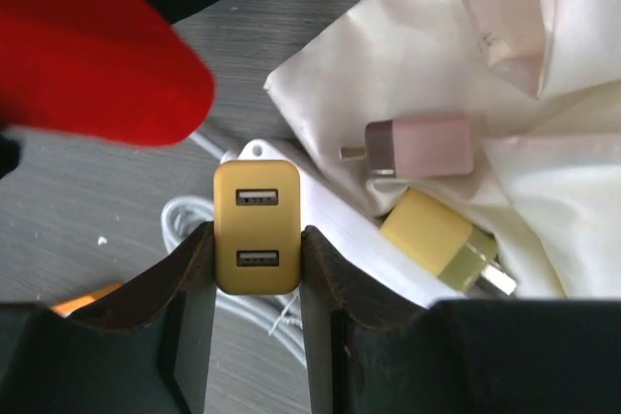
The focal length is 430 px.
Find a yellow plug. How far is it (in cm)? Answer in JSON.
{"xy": [254, 185], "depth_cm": 12.5}
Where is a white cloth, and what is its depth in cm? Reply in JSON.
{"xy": [548, 49], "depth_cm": 12.3}
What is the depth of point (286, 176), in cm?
12.5
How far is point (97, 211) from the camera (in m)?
0.34
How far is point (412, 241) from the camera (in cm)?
19.0
